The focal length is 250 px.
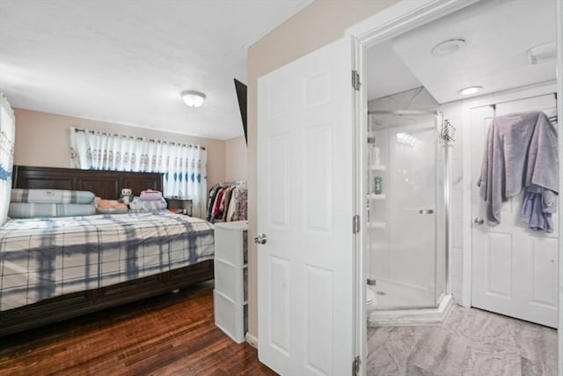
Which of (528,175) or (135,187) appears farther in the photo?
(135,187)

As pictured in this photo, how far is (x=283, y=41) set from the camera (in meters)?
1.72

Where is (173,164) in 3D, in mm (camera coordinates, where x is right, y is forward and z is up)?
(-2153, 5070, 475)

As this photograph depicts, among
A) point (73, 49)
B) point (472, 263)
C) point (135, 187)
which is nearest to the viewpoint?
point (73, 49)

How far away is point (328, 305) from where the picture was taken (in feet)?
4.50

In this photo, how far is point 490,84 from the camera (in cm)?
227

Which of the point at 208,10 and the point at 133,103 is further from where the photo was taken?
the point at 133,103

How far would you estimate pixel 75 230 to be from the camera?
7.58 feet

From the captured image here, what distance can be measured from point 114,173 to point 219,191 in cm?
181

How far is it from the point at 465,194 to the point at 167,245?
3187mm

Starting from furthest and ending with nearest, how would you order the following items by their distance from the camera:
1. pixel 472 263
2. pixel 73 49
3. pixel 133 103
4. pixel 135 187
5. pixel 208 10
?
pixel 135 187 → pixel 133 103 → pixel 472 263 → pixel 73 49 → pixel 208 10

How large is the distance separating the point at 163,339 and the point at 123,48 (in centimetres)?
241

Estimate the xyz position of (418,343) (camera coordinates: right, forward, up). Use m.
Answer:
(1.06, 1.97, -1.21)

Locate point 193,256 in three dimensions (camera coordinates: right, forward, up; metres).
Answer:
(-1.01, 2.91, -0.79)

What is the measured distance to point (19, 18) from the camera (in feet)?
5.66

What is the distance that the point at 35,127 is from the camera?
3.75m

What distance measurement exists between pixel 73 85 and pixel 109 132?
1627 millimetres

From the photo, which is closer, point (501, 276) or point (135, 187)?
point (501, 276)

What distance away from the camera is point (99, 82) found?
276 cm

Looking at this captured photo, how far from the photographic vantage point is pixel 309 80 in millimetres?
1462

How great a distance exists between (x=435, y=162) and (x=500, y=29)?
4.40 ft

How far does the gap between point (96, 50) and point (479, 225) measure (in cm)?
389

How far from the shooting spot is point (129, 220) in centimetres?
304
